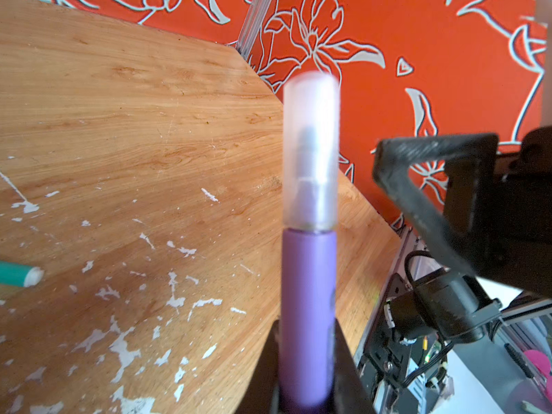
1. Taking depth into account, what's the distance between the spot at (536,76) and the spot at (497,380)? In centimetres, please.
57.1 centimetres
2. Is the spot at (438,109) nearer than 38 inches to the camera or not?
Yes
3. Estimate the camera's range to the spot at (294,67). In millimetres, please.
687 millimetres
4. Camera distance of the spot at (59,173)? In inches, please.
10.8 inches
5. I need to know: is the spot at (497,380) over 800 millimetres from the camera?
No
